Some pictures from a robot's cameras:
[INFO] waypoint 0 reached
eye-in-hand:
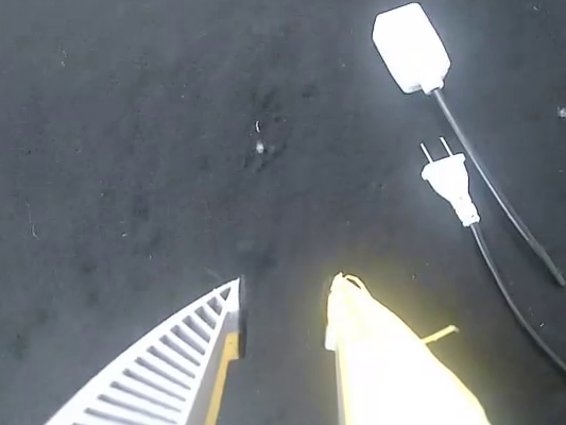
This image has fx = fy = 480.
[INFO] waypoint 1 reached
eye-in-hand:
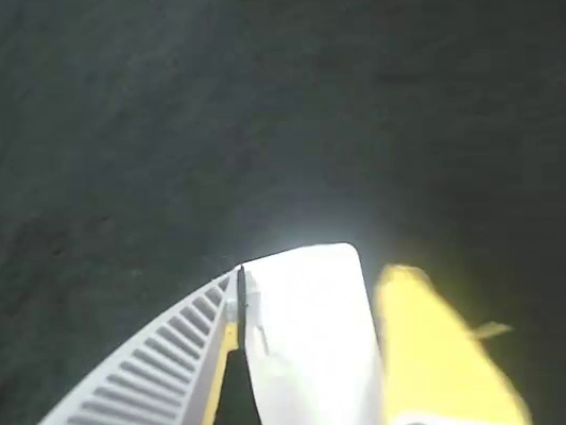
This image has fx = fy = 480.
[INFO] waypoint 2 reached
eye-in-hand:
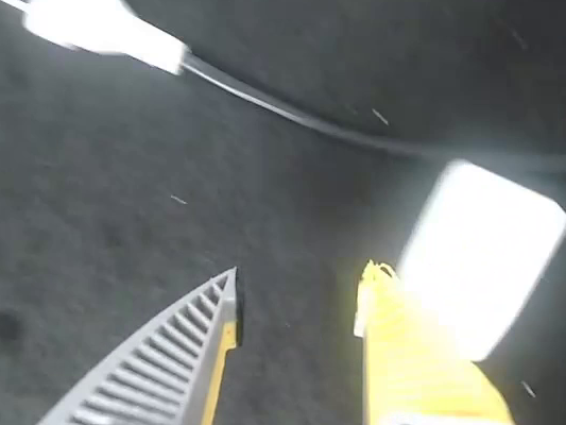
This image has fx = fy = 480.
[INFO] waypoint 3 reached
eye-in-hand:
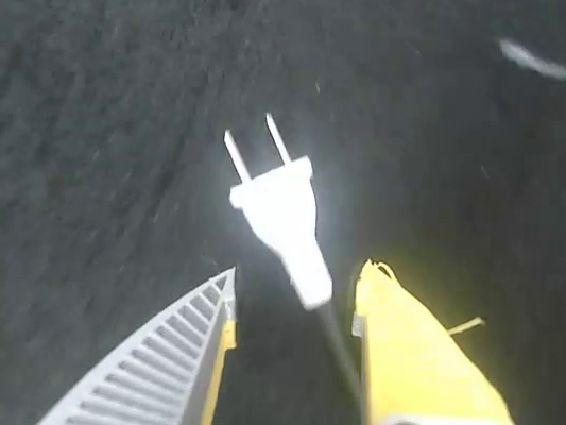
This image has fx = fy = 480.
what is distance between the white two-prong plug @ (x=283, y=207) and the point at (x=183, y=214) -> 28 millimetres
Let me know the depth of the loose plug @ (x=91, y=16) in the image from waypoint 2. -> 147 millimetres
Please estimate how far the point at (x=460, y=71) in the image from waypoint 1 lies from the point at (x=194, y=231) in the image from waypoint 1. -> 92 millimetres
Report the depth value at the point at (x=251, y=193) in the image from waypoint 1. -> 131 millimetres
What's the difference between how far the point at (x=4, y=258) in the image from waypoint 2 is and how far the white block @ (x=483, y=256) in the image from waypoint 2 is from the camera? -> 24 millimetres
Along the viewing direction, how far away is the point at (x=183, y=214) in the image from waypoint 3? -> 133 millimetres
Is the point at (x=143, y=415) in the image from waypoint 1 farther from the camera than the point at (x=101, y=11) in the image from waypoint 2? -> nope
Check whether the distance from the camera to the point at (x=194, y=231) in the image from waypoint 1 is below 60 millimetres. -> nope
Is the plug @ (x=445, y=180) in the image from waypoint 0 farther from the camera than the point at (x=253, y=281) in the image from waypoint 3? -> yep
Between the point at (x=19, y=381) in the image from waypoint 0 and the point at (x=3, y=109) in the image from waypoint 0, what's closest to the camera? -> the point at (x=19, y=381) in the image from waypoint 0
